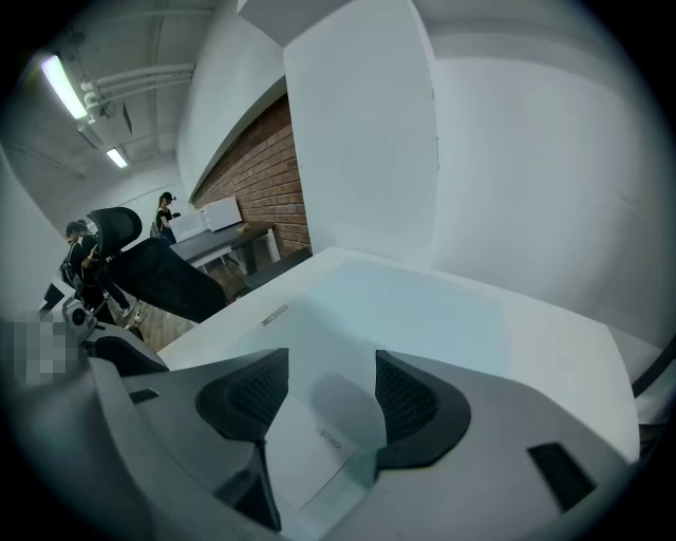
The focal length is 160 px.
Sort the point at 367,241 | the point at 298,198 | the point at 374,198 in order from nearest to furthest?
the point at 374,198 < the point at 367,241 < the point at 298,198

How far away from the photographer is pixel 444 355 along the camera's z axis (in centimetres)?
16.9

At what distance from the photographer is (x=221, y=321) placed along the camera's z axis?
0.261 m

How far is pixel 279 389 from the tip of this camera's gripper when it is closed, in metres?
0.041

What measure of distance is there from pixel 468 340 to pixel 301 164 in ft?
1.942

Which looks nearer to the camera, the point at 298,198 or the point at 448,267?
the point at 448,267

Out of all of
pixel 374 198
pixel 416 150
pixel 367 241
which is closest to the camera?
pixel 416 150

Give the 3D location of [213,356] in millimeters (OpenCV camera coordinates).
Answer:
(-189, 133, 198)

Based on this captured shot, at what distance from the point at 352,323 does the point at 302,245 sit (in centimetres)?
81.1

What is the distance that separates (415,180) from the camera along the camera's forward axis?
27.5 centimetres

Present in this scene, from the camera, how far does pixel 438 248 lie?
0.309 metres

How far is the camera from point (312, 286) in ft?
1.100

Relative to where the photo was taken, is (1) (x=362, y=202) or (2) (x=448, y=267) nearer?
(2) (x=448, y=267)

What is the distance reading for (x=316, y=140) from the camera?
0.369 m

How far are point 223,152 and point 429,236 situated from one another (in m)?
1.653

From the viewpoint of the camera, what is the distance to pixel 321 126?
1.105 feet

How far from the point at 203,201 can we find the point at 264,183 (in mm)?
2548

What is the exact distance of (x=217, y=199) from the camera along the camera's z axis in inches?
68.67

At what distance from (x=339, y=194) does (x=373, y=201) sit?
104mm

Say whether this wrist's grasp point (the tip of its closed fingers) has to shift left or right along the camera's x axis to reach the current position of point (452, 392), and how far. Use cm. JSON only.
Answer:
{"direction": "right", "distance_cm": 5.2}

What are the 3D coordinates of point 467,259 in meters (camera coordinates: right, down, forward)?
(0.278, -0.026, 0.278)

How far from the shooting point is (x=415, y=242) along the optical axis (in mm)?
338

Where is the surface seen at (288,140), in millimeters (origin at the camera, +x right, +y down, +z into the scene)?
(-227, -657, 647)

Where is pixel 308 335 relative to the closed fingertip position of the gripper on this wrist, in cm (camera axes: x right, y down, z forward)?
(-3.1, 4.3, 12.2)

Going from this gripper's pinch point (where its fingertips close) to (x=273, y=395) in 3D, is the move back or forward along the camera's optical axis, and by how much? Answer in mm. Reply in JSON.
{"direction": "back", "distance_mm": 36}

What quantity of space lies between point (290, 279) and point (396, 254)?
0.873 feet

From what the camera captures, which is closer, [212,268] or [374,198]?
[374,198]
